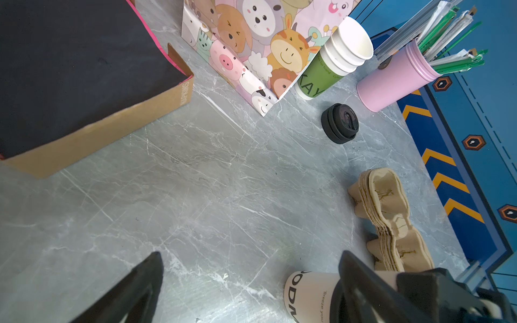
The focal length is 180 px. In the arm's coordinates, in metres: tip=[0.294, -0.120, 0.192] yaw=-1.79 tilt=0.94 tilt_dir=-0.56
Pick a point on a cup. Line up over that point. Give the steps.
Cup: at (307, 296)
Spot straight below the gripper: (197, 247)
Gap right in the picture: about 0.133 m
Gap up in the picture: about -0.053 m
Picture right, in the arm's axes = (cos(yaw), sin(yaw)) = (cos(-1.79), sin(-1.79)) = (-0.217, -0.976)
Picture up, in the arm's axes = (-sin(yaw), cos(yaw)) = (0.976, -0.217)
Move = gap right * picture right + gap up * picture up = 0.133 * (-0.217, -0.976) + (-0.053) * (0.976, -0.217) = (-0.081, -0.118) m
Goal = tip + move = (0.294, -0.120) + (-0.081, -0.118) = (0.213, -0.238) m
Length of the move = sqrt((-0.081)^2 + (-0.118)^2) = 0.143 m
Lined up before moving (within 0.02 m)? 0.143 >= 0.02, so no
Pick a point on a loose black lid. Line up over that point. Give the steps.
Loose black lid: at (339, 122)
Spot straight below the gripper: (197, 247)
Gap right in the picture: about 0.277 m
Gap up in the picture: about 0.234 m
Picture right, in the arm's axes = (cos(yaw), sin(yaw)) = (cos(-1.79), sin(-1.79)) = (-0.217, -0.976)
Picture up, in the arm's axes = (-sin(yaw), cos(yaw)) = (0.976, -0.217)
Move = gap right * picture right + gap up * picture up = 0.277 * (-0.217, -0.976) + 0.234 * (0.976, -0.217) = (0.168, -0.321) m
Goal = tip + move = (0.294, -0.120) + (0.168, -0.321) = (0.462, -0.441) m
Length of the move = sqrt(0.168^2 + (-0.321)^2) = 0.362 m
Lined up before moving (within 0.02 m)? 0.362 >= 0.02, so no
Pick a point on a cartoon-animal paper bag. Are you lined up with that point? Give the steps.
Cartoon-animal paper bag: at (252, 41)
Spot straight below the gripper: (197, 247)
Gap right in the picture: about 0.031 m
Gap up in the picture: about 0.258 m
Picture right, in the arm's axes = (cos(yaw), sin(yaw)) = (cos(-1.79), sin(-1.79)) = (-0.217, -0.976)
Picture up, in the arm's axes = (-sin(yaw), cos(yaw)) = (0.976, -0.217)
Move = gap right * picture right + gap up * picture up = 0.031 * (-0.217, -0.976) + 0.258 * (0.976, -0.217) = (0.245, -0.086) m
Goal = tip + move = (0.294, -0.120) + (0.245, -0.086) = (0.539, -0.206) m
Length of the move = sqrt(0.245^2 + (-0.086)^2) = 0.260 m
Lined up (within 0.02 m)? 0.260 >= 0.02, so no
